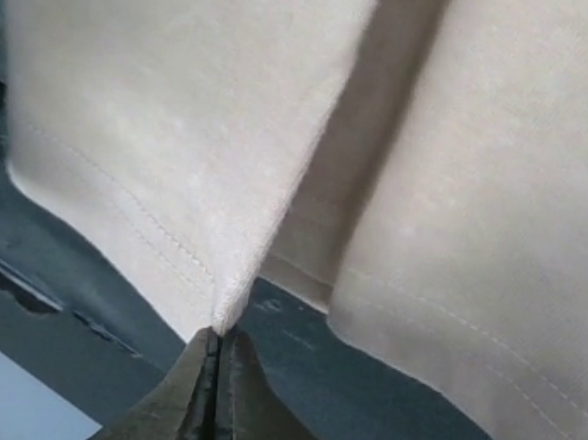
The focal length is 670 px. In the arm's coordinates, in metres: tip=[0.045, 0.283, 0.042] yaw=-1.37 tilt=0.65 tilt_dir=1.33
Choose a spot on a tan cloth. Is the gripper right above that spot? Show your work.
Tan cloth: pixel (536, 226)
Going straight down, the gripper lands at: (294, 282)
Offset right in the image ≈ 0.051 m
Offset up in the image ≈ 0.032 m
Image right, in the arm's axes = (cos(yaw), sin(yaw)) = (cos(-1.37), sin(-1.37)) = (0.199, -0.980)
Image up, in the arm's axes = (-sin(yaw), cos(yaw)) = (0.980, 0.199)
Move = offset right · image right + offset up · image up = 0.051 · (0.199, -0.980) + 0.032 · (0.980, 0.199) = (0.042, -0.044) m
Target = tip + move = (0.045, 0.283) + (0.042, -0.044) = (0.087, 0.239) m
Distance to move = √(0.042² + (-0.044)²) = 0.061 m
Lined up (within 0.02 m)? 0.061 ≥ 0.02, so no
